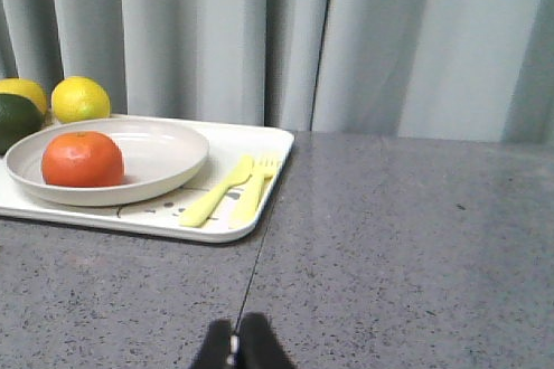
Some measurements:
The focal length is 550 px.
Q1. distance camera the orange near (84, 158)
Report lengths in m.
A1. about 0.479 meters

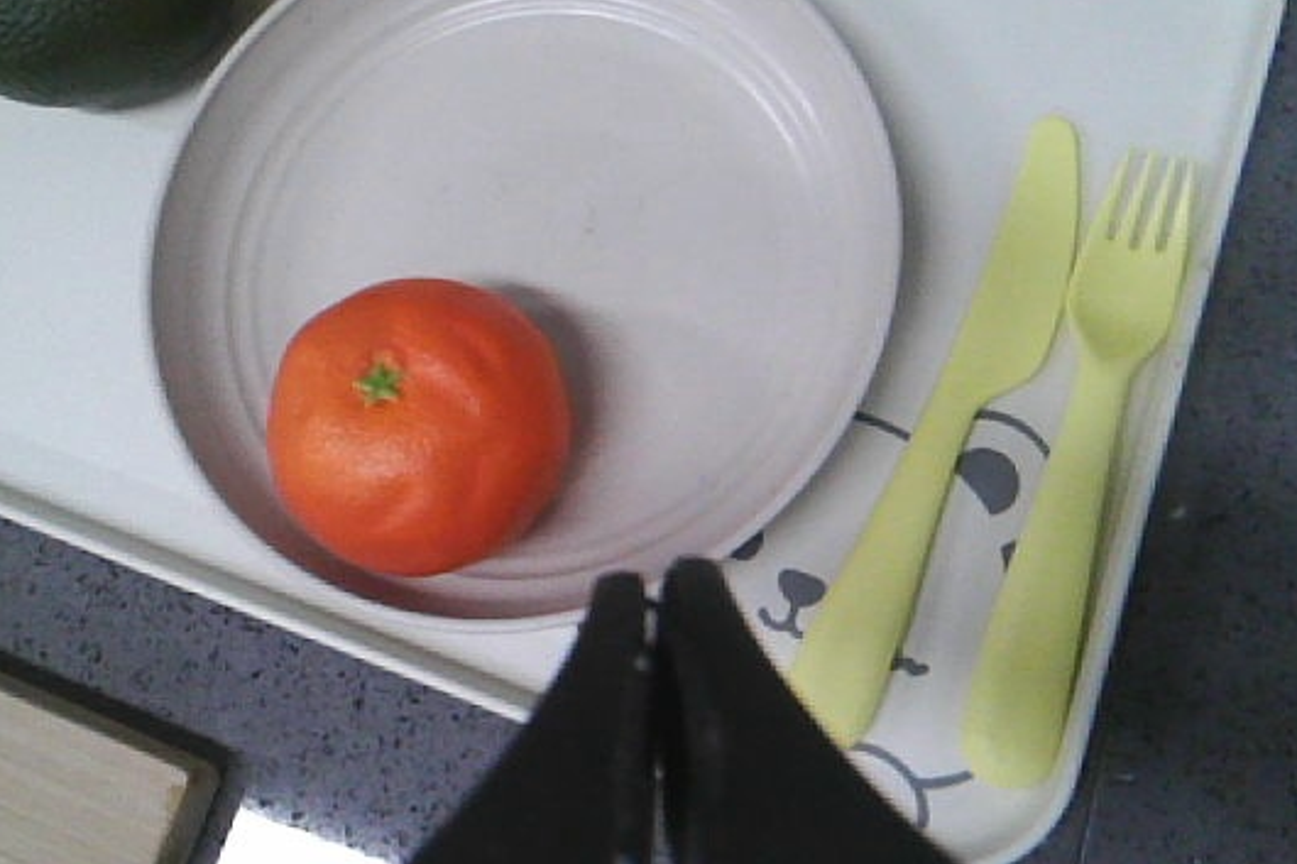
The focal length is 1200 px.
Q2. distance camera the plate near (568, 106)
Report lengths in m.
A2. about 0.350 meters

